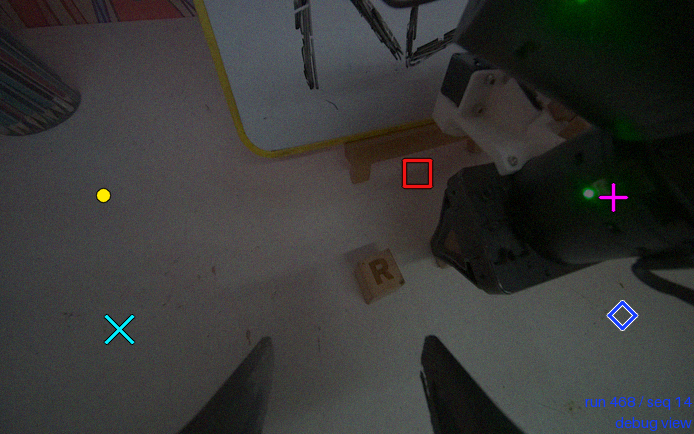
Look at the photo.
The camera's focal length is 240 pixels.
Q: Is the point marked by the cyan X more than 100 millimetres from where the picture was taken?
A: yes
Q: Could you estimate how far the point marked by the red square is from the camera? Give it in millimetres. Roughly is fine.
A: Estimated at 275 millimetres.
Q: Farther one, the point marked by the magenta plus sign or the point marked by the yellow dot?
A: The point marked by the yellow dot sits farther back.
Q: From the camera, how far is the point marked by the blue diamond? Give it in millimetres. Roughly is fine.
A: About 220 millimetres from the camera.
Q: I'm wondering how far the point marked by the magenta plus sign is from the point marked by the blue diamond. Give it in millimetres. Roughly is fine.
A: Straight line: 210 millimetres.
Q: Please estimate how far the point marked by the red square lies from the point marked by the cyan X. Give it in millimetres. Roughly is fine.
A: ~297 millimetres
